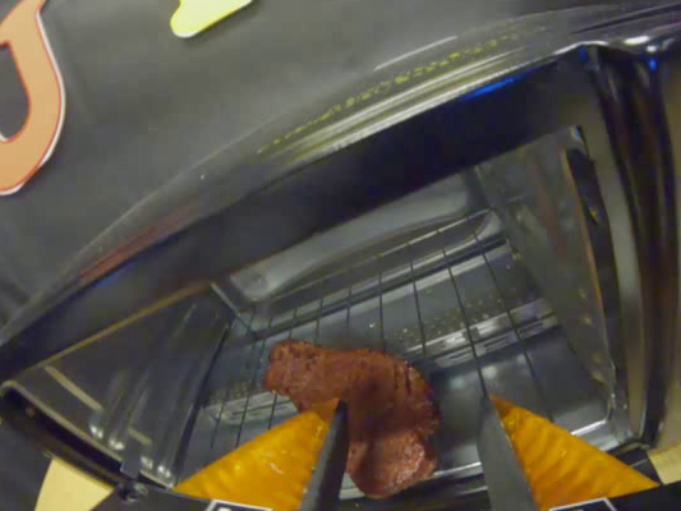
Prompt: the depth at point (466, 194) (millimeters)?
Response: 321 mm.

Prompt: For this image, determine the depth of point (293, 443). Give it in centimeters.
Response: 11.6 cm.

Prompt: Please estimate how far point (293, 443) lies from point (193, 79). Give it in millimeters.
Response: 434 mm.

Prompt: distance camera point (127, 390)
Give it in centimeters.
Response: 22.2 cm.

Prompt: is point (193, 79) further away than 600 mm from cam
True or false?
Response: False.

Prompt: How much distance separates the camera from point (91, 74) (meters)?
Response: 0.385 m.

